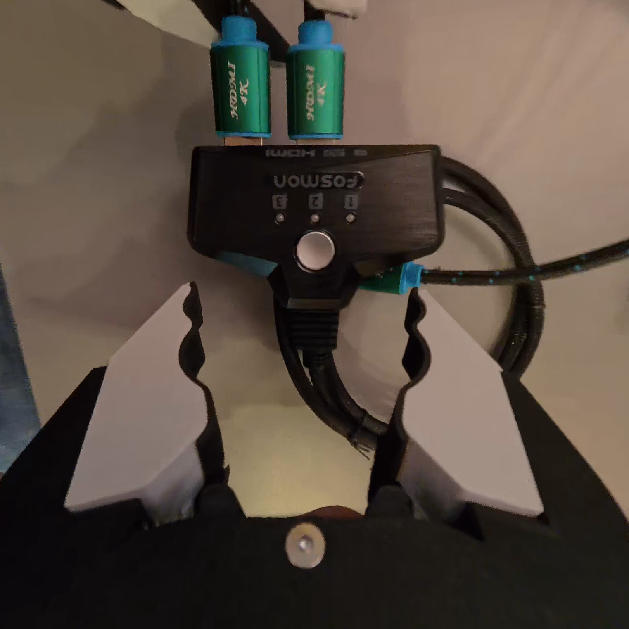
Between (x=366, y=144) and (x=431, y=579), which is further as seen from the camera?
(x=366, y=144)

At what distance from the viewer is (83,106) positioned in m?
0.158

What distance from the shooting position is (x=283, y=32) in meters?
0.161

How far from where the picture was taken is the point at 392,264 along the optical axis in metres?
0.129

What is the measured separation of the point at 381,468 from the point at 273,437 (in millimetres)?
65

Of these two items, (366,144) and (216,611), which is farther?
(366,144)

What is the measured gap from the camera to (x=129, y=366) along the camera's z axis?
0.086 m

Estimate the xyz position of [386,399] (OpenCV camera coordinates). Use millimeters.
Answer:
(42, 50, 198)

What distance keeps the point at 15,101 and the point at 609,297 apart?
32.8 centimetres

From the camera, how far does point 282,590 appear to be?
4.5 cm

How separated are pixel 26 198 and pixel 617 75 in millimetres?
306

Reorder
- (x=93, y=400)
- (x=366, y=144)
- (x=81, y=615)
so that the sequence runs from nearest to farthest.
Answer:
(x=81, y=615), (x=93, y=400), (x=366, y=144)

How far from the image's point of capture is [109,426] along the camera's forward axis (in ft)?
0.229

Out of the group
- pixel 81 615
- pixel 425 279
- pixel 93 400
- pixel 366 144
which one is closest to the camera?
pixel 81 615

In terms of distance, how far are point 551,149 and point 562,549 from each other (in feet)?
0.645

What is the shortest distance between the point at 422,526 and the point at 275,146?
0.390 feet

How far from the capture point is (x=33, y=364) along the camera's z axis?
0.576 ft

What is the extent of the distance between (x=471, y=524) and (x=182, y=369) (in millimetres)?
71

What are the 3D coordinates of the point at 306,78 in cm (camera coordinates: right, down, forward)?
(-0.3, -7.7, 11.0)

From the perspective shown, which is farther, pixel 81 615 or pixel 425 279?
pixel 425 279

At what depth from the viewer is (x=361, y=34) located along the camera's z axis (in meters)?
0.163

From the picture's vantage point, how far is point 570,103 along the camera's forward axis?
17.7 cm

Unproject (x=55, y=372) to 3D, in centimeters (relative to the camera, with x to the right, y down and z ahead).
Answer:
(-14.2, 3.2, 17.8)
